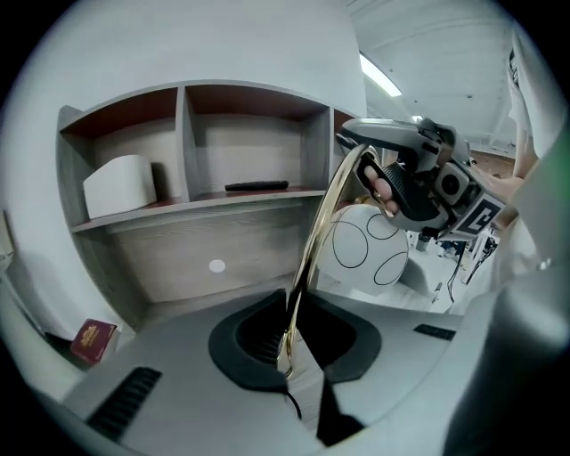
front-most of the spot at pixel x=167, y=167, the spot at pixel x=191, y=245: The spot at pixel x=167, y=167.
the spot at pixel x=256, y=160 depth value: 0.357 metres.
sensor-to-spot at pixel x=240, y=219 distance: 0.390 metres.
depth of the spot at pixel x=232, y=207: 0.359 metres.
the spot at pixel x=319, y=118 depth (from camera): 0.297 metres.
distance from camera to the spot at pixel x=222, y=189: 0.341 metres.
